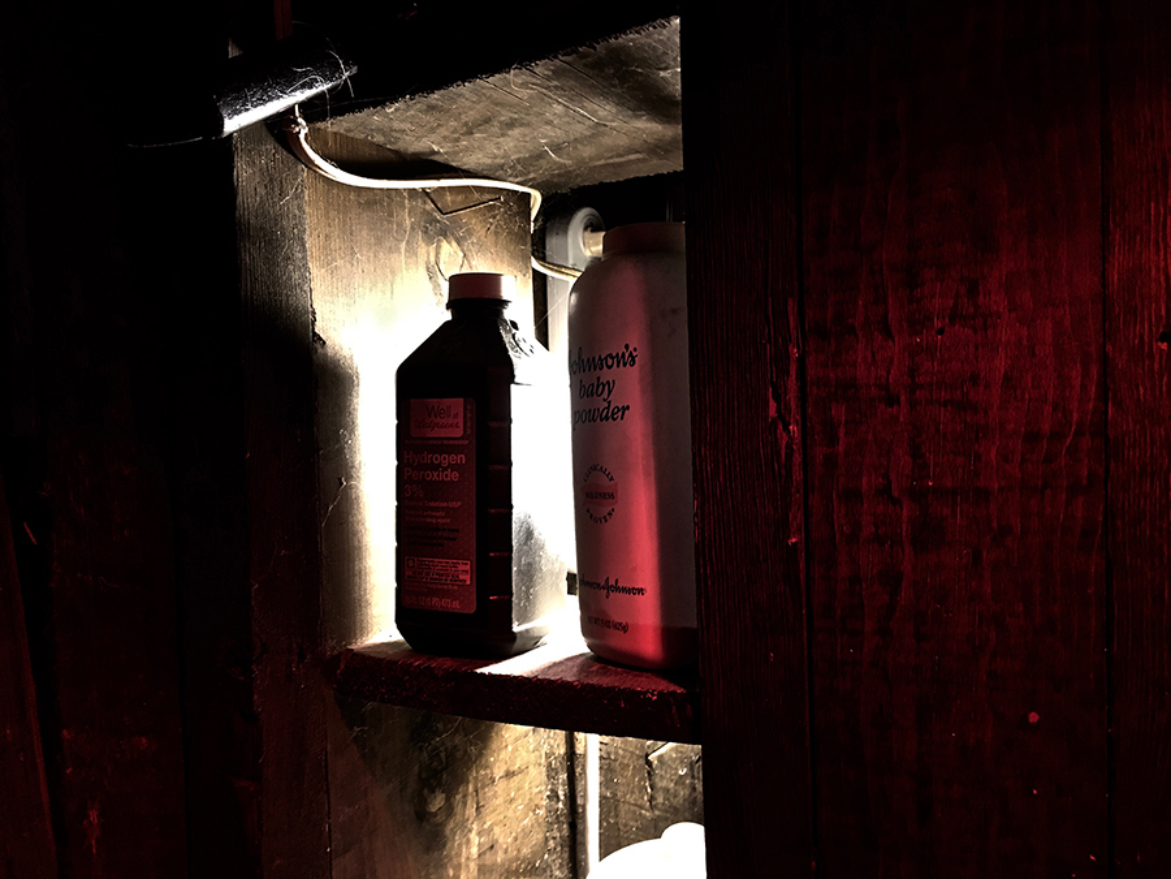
The hydrogen peroxide bottle near x=479, y=481 is roughly 3.3 inches across.
The span of the white plastic bottle near x=635, y=449 along its longest direction is 7.7 inches.
The depth of the white plastic bottle near x=635, y=449 is 20.1 inches.
Lengthwise, the red product label near x=437, y=507 comes in at around 4.1 inches.
The maximum extent of the hydrogen peroxide bottle near x=479, y=481 is roughly 7.5 inches.
